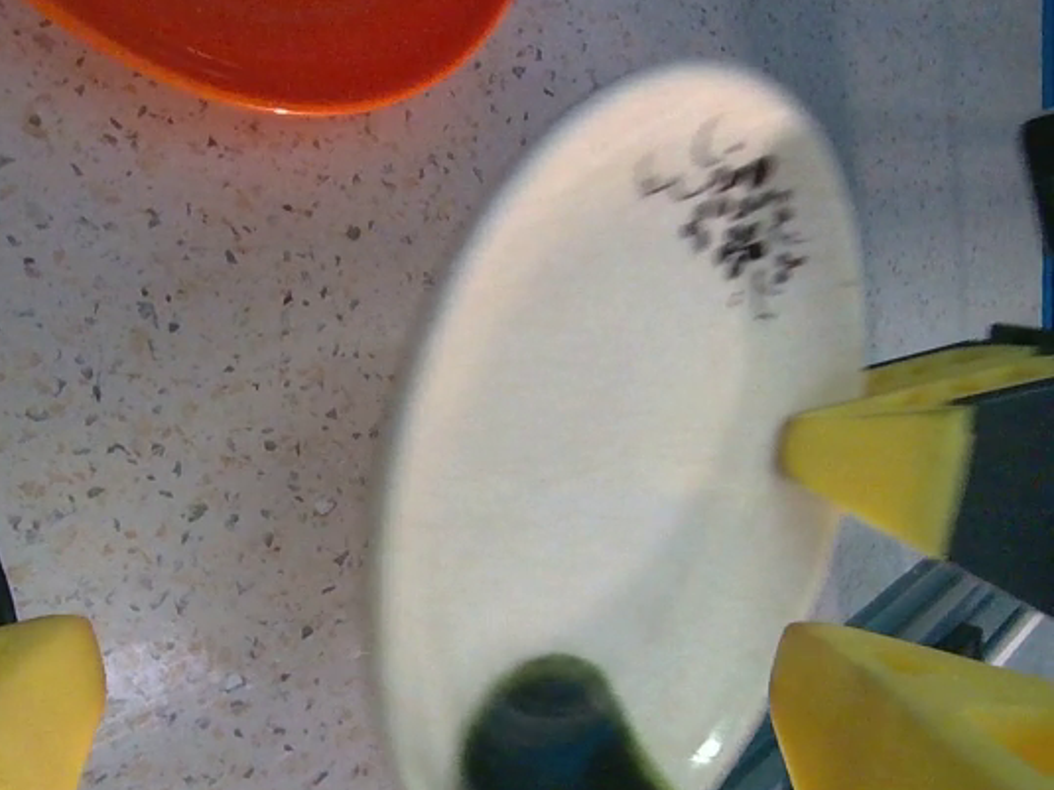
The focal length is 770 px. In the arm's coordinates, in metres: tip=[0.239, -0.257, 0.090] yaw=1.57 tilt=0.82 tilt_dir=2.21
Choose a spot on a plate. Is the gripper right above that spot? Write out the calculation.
Plate: at (623, 420)
Going straight down, the gripper lands at: (181, 544)
Gap right in the picture ≈ 0.071 m
Gap up in the picture ≈ 0.025 m
Picture right, in the arm's axes = (cos(yaw), sin(yaw)) = (cos(1.57), sin(1.57)) = (0.001, 1.000)
Picture up, in the arm's axes = (-sin(yaw), cos(yaw)) = (-1.000, 0.001)
Move = gap right * picture right + gap up * picture up = 0.071 * (0.001, 1.000) + 0.025 * (-1.000, 0.001) = (-0.025, 0.071) m
Target = tip + move = (0.239, -0.257) + (-0.025, 0.071) = (0.214, -0.186) m
Distance to move = sqrt((-0.025)^2 + 0.071^2) = 0.075 m
Lined up (within 0.02 m)? 0.075 >= 0.02, so no
